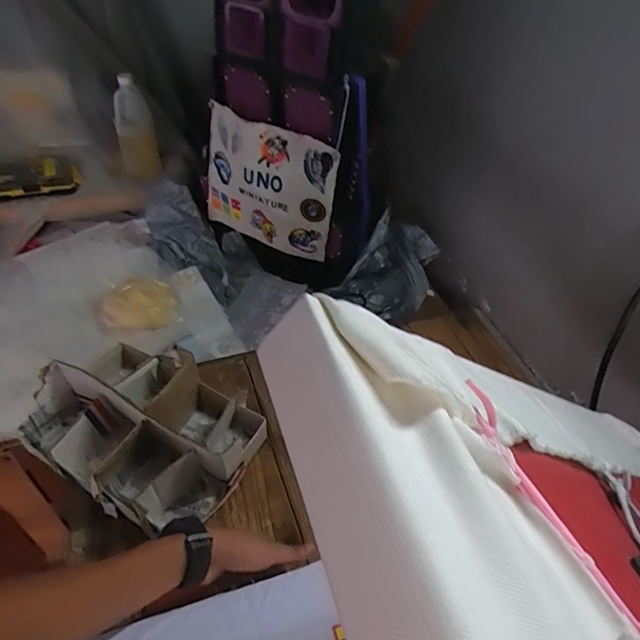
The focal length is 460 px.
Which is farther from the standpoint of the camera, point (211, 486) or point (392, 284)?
point (392, 284)

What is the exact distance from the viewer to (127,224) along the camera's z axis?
1123mm

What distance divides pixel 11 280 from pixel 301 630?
3.110ft

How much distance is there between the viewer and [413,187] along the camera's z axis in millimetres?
1090

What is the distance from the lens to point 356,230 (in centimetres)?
94.5

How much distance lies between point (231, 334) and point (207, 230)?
266mm

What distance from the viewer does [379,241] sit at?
0.99m

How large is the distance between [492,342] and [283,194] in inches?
20.85

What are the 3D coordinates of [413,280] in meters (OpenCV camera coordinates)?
(0.209, -0.088, 1.028)

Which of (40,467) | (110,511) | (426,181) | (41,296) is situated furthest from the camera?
(426,181)

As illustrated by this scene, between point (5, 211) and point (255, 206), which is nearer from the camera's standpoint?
point (255, 206)

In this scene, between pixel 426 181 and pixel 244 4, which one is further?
pixel 426 181

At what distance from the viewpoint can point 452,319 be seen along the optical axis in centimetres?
101.2

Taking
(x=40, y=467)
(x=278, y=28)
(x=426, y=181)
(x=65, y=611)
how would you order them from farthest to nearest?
(x=426, y=181)
(x=40, y=467)
(x=278, y=28)
(x=65, y=611)

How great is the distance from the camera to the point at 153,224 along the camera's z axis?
41.86 inches

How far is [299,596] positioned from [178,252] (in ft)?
2.69

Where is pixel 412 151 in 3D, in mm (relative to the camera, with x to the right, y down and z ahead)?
(209, -380, 1042)

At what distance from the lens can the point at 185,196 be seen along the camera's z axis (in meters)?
1.01

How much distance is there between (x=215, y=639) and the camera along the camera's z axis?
43.9 cm

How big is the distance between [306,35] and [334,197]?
260mm

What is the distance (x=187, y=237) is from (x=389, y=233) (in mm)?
467

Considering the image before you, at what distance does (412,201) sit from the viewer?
1.11 metres

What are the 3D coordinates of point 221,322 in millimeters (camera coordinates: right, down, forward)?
(-210, 6, 987)
